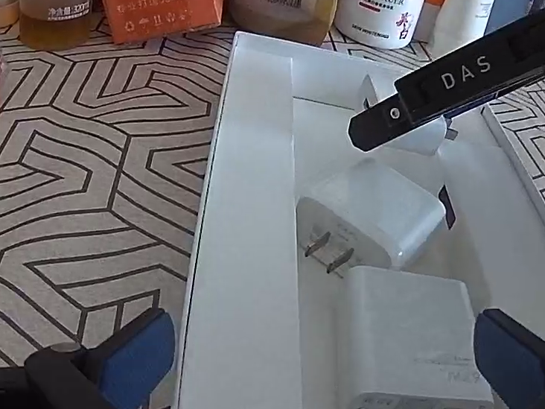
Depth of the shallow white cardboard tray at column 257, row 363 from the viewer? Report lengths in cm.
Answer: It's about 16.5 centimeters away.
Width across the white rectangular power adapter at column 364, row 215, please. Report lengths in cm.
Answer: 5.4 centimeters or so.
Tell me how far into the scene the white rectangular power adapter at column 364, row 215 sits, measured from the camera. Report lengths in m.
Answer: Estimated at 0.236 meters.
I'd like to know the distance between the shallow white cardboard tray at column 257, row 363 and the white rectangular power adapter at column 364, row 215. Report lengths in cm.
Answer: Looks like 9.1 centimeters.
